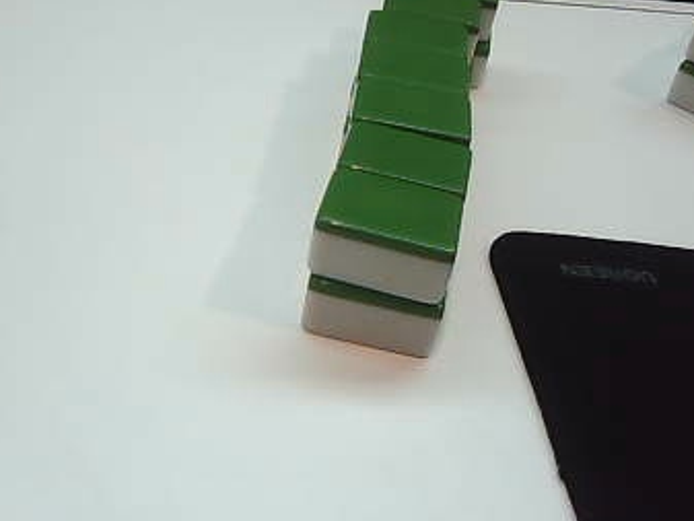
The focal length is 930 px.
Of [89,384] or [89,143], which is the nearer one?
[89,384]

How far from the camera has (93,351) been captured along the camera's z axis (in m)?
0.280

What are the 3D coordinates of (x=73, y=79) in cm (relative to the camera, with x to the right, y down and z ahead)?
(-12.1, -8.0, 40.4)

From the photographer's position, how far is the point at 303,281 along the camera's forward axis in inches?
12.75

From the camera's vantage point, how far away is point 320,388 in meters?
0.285

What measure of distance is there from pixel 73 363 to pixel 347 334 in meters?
0.086

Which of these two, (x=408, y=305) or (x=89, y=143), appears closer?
(x=408, y=305)

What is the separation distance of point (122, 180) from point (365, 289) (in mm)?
117

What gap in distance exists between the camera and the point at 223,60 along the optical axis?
0.442 m

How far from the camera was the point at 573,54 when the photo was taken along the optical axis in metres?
0.513

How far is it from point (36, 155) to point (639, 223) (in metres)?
0.243

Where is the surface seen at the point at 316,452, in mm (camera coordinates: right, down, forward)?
(-9, 54, 265)

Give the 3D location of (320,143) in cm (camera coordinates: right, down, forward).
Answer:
(-1.1, -5.0, 39.7)

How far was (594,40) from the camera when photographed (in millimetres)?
533

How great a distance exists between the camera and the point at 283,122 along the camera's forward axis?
406mm

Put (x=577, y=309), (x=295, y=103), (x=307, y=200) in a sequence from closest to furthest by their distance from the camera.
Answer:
(x=577, y=309) < (x=307, y=200) < (x=295, y=103)

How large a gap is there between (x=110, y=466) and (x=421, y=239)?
11.0cm

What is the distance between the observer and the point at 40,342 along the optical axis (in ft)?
0.912

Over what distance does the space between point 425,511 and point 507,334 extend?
0.276 feet

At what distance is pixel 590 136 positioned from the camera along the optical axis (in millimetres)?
442

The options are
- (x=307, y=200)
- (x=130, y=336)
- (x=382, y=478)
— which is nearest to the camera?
(x=382, y=478)

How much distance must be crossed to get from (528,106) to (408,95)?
0.126 meters

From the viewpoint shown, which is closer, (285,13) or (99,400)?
(99,400)
